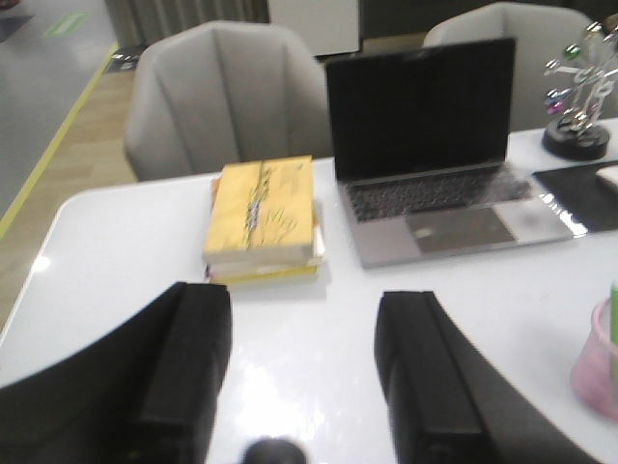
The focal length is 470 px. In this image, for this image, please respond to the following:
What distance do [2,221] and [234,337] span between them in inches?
80.35

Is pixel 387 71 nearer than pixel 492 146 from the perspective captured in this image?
Yes

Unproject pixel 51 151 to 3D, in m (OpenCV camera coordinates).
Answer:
(-1.467, -0.336, 2.715)

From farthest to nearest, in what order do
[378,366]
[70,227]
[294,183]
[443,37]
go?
[443,37]
[70,227]
[294,183]
[378,366]

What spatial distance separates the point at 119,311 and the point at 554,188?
67.7 centimetres

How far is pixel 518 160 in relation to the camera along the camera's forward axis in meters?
0.84

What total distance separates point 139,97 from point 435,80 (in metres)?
0.62

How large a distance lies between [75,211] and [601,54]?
899mm

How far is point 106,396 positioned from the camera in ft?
0.23

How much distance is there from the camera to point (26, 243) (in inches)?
81.44

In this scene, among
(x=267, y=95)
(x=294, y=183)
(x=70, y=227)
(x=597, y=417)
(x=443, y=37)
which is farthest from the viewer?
(x=267, y=95)

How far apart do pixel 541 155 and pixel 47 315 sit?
32.31 inches

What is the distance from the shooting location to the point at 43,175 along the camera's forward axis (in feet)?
8.26

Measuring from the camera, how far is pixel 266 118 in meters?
1.10

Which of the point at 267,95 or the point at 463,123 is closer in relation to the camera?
the point at 463,123

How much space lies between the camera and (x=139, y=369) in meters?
0.08

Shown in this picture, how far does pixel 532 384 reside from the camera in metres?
0.50

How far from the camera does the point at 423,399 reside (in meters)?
0.08

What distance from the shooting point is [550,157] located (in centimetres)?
83.9

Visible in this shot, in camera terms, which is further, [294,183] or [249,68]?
[249,68]

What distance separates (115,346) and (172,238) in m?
0.67

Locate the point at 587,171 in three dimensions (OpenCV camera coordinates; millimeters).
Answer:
(459, -64, 790)

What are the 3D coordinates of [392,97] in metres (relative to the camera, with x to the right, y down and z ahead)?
(0.130, -0.178, 0.746)
